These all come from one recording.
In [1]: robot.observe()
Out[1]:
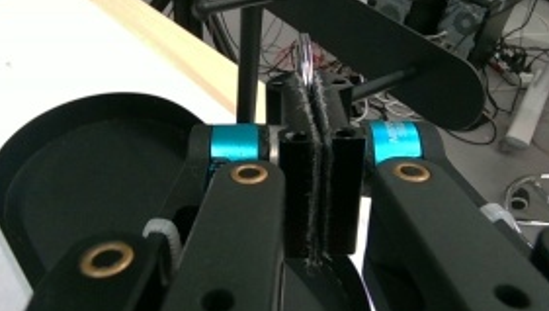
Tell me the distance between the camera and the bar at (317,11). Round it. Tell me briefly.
The depth of the bar at (317,11) is 18 cm.

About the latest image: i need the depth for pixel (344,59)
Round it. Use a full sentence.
Relative to the camera, pixel (344,59) sits at a depth of 18 cm.

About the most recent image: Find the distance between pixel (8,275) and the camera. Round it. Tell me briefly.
Looking through the camera, pixel (8,275) is about 27 cm away.

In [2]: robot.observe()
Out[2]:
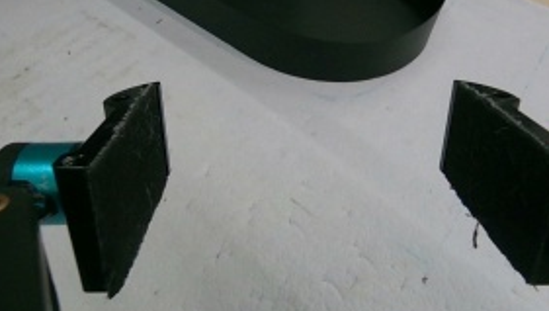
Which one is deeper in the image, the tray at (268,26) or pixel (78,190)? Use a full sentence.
As for pixel (78,190) and the tray at (268,26), the farther away is the tray at (268,26).

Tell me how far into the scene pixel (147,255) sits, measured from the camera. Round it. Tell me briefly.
Pixel (147,255) is at a depth of 18 cm.

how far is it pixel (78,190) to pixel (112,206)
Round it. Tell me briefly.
The straight-line distance between pixel (78,190) and pixel (112,206) is 1 cm.

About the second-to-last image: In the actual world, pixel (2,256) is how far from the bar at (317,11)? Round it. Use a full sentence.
Taking depth into account, pixel (2,256) and the bar at (317,11) are 25 cm apart.

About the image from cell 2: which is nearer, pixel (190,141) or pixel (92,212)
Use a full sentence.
In the depth comparison of pixel (190,141) and pixel (92,212), the closer one is pixel (92,212).

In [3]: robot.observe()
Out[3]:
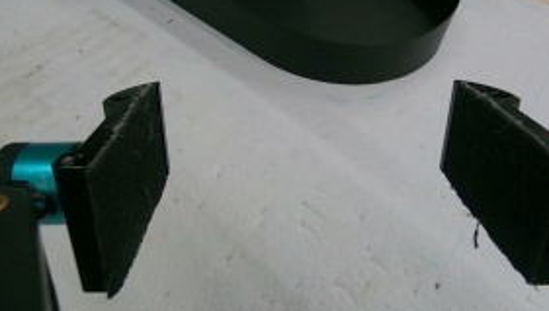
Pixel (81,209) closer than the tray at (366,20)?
Yes.

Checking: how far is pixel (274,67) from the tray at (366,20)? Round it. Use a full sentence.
Taking depth into account, pixel (274,67) and the tray at (366,20) are 8 cm apart.

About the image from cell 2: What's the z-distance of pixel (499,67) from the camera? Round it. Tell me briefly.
Pixel (499,67) lies at roughly 27 cm from the camera.

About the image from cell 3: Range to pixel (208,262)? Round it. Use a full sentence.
The estimated depth of pixel (208,262) from the camera is 18 cm.

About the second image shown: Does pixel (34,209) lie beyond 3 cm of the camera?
Yes.

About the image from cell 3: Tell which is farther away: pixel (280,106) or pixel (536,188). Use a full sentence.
Of pixel (280,106) and pixel (536,188), the more remote from the camera is pixel (280,106).

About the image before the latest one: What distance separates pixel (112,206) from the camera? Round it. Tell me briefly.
The range from the camera to pixel (112,206) is 8 cm.

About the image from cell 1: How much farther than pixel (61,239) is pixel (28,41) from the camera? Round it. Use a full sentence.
From the viewpoint, pixel (28,41) is farther than pixel (61,239) by approximately 17 cm.

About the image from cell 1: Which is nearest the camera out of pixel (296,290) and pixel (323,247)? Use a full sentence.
In the comparison between pixel (296,290) and pixel (323,247), the closer to the camera is pixel (323,247).

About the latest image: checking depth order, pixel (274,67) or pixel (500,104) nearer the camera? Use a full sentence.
Checking pixel (274,67) against pixel (500,104), the one with less depth is pixel (500,104).

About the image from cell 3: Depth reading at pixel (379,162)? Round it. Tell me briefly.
The photo places pixel (379,162) at a depth of 22 cm.

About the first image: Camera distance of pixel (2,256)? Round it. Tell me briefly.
The depth of pixel (2,256) is 27 cm.

